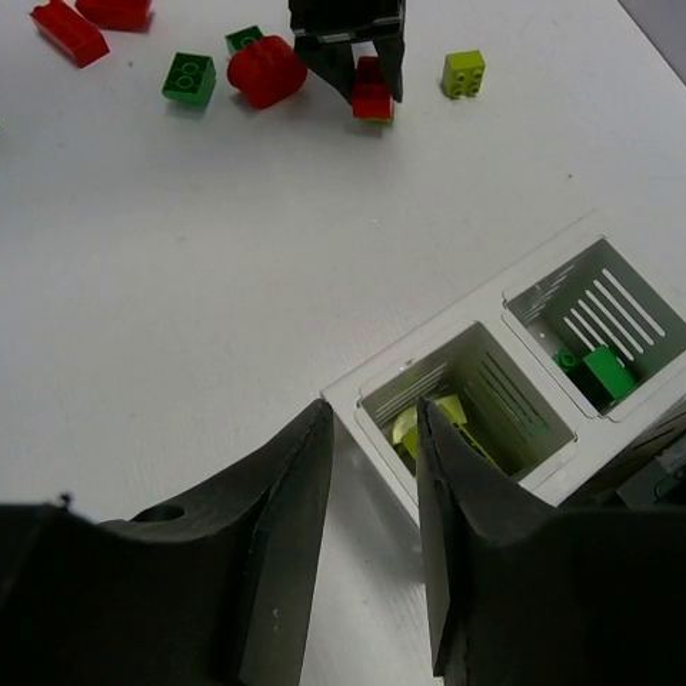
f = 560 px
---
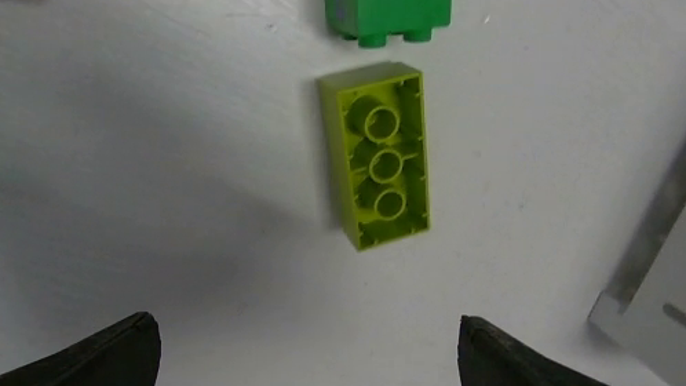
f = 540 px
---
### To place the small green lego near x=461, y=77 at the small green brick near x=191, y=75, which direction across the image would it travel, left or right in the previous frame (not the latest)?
left

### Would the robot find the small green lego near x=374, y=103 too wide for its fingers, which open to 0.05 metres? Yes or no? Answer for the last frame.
no

